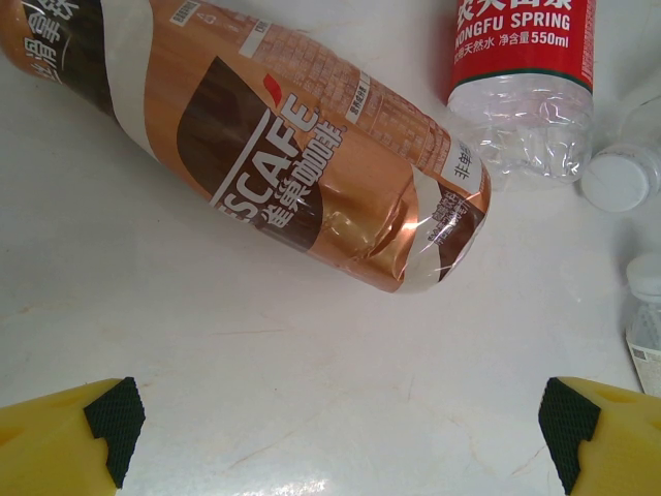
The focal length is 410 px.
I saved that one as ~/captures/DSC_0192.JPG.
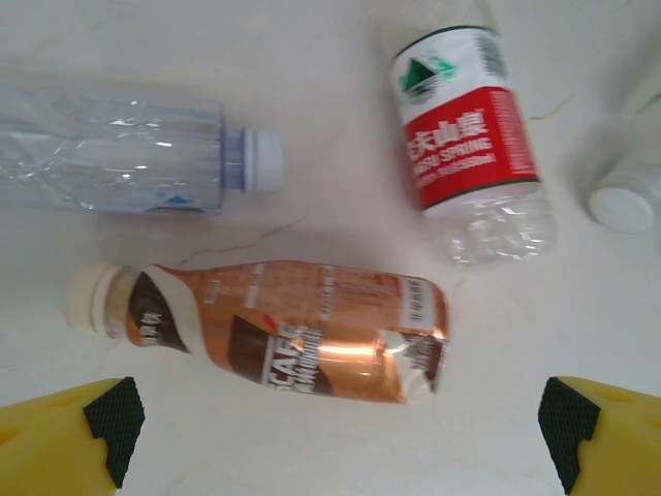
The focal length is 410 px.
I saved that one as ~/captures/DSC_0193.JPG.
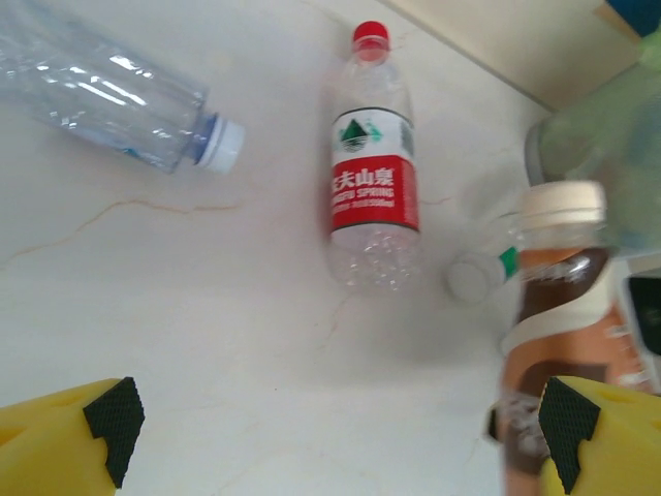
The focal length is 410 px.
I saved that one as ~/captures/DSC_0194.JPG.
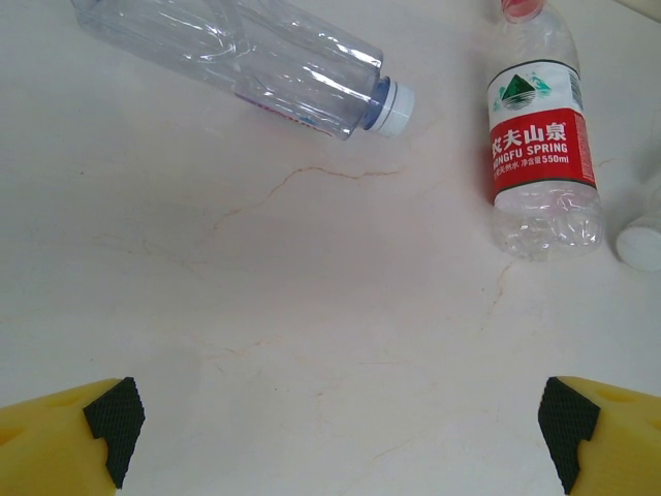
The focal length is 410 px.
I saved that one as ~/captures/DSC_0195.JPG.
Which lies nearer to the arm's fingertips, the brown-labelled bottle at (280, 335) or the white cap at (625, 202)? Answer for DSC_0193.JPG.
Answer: the brown-labelled bottle
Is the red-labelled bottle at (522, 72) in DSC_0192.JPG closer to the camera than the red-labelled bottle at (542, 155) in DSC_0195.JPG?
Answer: yes
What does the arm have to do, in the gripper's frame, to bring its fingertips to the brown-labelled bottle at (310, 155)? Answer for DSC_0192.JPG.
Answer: 7 mm to the left, 48 mm up, 35 mm forward
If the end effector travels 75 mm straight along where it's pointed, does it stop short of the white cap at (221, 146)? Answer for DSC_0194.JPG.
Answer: yes
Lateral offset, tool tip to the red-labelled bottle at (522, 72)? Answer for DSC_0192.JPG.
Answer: 75 mm to the right
